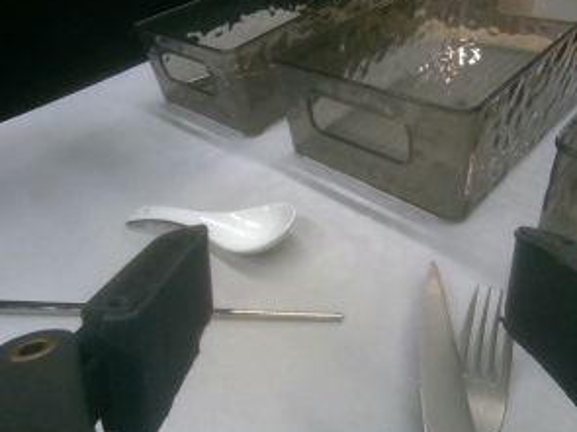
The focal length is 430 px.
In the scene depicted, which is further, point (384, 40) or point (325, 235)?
point (384, 40)

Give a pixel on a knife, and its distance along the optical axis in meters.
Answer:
(443,378), 0.177 meters

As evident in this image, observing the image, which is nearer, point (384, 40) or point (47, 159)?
point (384, 40)

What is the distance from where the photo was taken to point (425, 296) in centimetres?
21.2

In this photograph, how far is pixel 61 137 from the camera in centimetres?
43.6

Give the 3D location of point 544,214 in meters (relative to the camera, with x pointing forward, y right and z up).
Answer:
(0.193, 0.122, 0.001)

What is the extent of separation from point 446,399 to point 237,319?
0.112 metres

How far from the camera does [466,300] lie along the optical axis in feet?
0.691

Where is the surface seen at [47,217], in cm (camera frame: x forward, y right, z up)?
(33.6, -18.2, -0.2)

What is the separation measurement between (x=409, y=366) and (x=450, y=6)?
0.370 metres

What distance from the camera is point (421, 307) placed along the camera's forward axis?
20.6cm

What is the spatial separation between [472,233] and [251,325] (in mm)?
137

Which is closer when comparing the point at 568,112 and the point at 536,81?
the point at 536,81

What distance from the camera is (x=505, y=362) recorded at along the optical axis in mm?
182

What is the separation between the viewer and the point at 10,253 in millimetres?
311

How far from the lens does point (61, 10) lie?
0.583 m

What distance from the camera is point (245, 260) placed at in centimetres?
26.2

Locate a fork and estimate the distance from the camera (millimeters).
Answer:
(491, 360), 183 millimeters

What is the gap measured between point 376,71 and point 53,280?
0.977 ft
